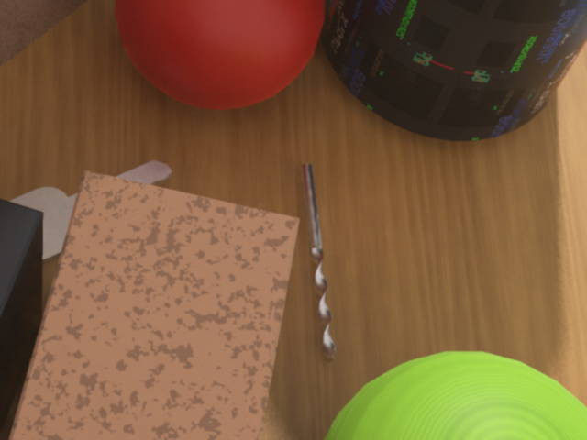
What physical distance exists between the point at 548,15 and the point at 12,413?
0.18 meters

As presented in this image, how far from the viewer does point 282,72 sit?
370 mm

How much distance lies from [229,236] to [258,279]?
1.3 cm

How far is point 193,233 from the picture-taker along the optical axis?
0.31 metres

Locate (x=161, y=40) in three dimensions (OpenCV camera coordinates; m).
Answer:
(-0.037, -0.050, 0.359)

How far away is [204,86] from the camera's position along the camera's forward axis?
0.37 m

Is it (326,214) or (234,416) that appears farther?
(326,214)

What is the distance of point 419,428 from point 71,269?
8.7 cm

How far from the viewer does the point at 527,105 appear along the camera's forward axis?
395 millimetres

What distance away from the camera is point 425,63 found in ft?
1.22

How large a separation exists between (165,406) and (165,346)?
0.047 ft

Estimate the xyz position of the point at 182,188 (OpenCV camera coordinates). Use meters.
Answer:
(-0.033, -0.009, 0.384)

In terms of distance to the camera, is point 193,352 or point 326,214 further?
point 326,214

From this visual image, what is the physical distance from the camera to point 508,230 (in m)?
0.40

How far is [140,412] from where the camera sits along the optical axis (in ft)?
0.93

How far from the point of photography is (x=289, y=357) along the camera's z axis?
365mm

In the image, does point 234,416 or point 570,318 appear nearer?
point 234,416

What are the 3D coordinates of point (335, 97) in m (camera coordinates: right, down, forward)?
(0.013, -0.039, 0.409)

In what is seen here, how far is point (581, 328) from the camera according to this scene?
0.39m

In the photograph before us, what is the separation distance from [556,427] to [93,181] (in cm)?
12.2

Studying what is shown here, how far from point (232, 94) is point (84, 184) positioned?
76 mm
